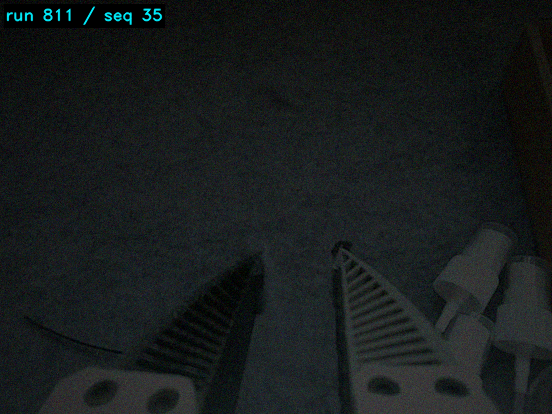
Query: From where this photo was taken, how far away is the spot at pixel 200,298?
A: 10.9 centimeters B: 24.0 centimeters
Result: A
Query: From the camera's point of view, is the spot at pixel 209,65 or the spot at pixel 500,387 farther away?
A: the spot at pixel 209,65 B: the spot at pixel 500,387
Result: A
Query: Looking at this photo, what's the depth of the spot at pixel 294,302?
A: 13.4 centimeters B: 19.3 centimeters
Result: B
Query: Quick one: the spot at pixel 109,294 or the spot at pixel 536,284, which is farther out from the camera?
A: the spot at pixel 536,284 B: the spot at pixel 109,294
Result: B
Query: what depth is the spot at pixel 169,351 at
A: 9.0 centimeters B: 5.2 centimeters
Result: A
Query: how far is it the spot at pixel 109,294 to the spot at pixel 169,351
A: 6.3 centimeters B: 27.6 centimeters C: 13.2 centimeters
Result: C
